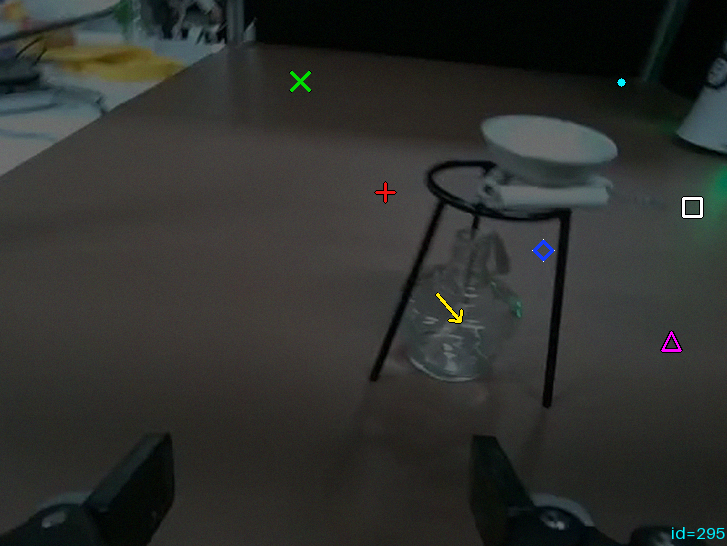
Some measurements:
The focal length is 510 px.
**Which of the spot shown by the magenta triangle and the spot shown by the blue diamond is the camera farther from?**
Given the spot shown by the magenta triangle and the spot shown by the blue diamond, the farther one from the lens is the spot shown by the blue diamond.

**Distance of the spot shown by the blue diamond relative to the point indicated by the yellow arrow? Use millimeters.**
The straight-line distance between the point indicated by the yellow arrow and the spot shown by the blue diamond is 221 millimeters.

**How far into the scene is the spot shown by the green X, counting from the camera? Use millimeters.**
The camera is separated from the spot shown by the green X by 1046 millimeters.

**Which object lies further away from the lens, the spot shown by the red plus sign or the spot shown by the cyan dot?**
Of the spot shown by the red plus sign and the spot shown by the cyan dot, the more remote from the camera is the spot shown by the cyan dot.

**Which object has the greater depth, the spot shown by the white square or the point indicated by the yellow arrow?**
For the spot shown by the white square versus the point indicated by the yellow arrow, the deeper object is the spot shown by the white square.

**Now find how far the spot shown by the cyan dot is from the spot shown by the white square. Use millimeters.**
The spot shown by the cyan dot lies at a distance from the spot shown by the white square of about 879 millimeters.

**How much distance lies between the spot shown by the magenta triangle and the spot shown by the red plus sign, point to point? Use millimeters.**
As the crow flies, the spot shown by the magenta triangle to the spot shown by the red plus sign is 322 millimeters.

